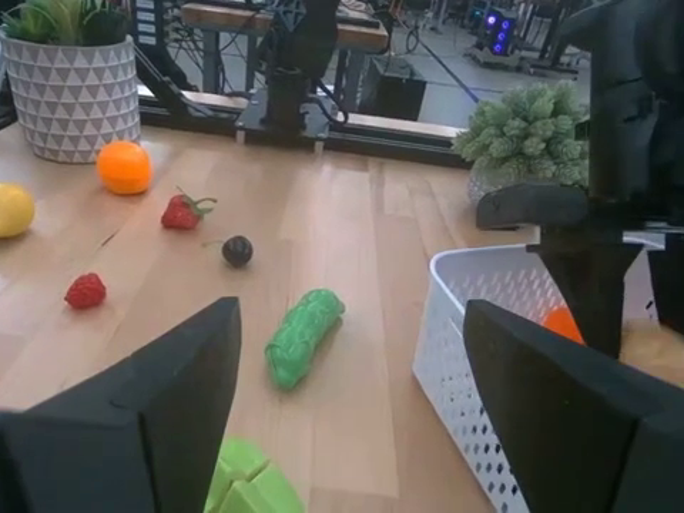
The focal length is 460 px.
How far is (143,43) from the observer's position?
6.092 ft

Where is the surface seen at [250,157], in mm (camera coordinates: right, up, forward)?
(-119, 127, 587)

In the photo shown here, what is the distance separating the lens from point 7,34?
44.2 cm

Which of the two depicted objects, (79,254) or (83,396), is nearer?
(83,396)

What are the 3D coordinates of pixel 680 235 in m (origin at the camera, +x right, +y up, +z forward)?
(0.197, 0.012, 0.285)

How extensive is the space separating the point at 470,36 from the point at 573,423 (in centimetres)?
560.2

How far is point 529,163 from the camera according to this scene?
47.0cm

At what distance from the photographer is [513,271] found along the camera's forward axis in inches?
12.68

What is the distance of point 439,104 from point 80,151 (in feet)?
11.833

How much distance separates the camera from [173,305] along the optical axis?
0.335 metres

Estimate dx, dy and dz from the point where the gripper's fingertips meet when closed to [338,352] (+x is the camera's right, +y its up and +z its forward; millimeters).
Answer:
(-5, -49, 216)

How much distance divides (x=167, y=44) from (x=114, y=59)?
1635 millimetres

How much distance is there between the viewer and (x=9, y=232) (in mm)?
355

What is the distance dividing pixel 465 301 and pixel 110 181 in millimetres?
352

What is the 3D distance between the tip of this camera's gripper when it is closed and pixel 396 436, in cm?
19.1

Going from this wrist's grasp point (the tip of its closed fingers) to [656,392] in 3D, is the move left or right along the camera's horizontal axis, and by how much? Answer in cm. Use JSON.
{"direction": "right", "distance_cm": 4.2}

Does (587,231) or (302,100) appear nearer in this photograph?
(587,231)

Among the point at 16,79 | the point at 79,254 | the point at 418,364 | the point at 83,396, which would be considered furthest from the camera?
the point at 16,79

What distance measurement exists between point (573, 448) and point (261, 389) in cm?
23.7

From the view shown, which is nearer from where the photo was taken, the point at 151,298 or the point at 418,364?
the point at 418,364

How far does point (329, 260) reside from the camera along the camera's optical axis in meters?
0.420

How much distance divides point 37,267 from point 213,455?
33.5 cm

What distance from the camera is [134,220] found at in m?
0.422

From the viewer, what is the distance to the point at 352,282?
396mm

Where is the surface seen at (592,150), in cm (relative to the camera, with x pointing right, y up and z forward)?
(14.2, 6.1, 27.4)

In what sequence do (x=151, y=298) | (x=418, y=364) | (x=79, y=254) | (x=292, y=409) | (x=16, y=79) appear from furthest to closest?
1. (x=16, y=79)
2. (x=79, y=254)
3. (x=151, y=298)
4. (x=418, y=364)
5. (x=292, y=409)

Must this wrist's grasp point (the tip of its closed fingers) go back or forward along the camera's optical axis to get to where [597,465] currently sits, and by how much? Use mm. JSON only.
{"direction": "back", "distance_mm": 42}
